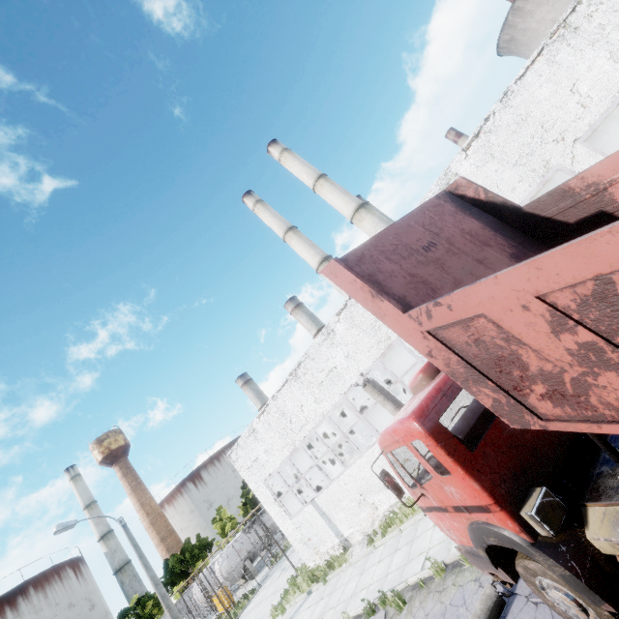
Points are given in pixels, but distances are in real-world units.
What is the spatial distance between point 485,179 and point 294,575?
24.2 meters

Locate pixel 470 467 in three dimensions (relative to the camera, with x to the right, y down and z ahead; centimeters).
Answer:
(224, 220, 431)

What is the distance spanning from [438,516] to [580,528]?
7.16 feet

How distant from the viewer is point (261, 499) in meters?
18.3

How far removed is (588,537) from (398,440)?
96.8 inches

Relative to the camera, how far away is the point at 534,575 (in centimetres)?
445

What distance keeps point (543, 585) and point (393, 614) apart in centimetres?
588

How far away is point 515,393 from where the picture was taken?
279 centimetres

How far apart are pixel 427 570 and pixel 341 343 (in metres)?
8.32

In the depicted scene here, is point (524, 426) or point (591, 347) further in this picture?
point (524, 426)

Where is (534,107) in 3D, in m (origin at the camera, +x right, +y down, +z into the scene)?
(7.22, -6.47, 9.94)

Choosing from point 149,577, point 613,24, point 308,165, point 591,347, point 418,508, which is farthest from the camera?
point 308,165

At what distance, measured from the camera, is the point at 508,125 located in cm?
1034

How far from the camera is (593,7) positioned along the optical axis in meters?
9.01

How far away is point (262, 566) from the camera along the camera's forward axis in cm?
3328

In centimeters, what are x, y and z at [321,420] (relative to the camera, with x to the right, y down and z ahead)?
(61, 557, 1556)

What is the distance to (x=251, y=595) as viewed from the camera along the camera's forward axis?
24.7 m

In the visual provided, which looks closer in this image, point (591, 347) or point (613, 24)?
point (591, 347)

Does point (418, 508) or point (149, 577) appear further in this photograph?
point (149, 577)

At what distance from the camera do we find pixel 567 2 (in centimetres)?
7056

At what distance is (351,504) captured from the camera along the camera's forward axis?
1520 centimetres

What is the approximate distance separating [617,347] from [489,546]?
4.72 metres

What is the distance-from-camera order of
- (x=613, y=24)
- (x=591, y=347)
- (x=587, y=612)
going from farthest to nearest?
(x=613, y=24)
(x=587, y=612)
(x=591, y=347)
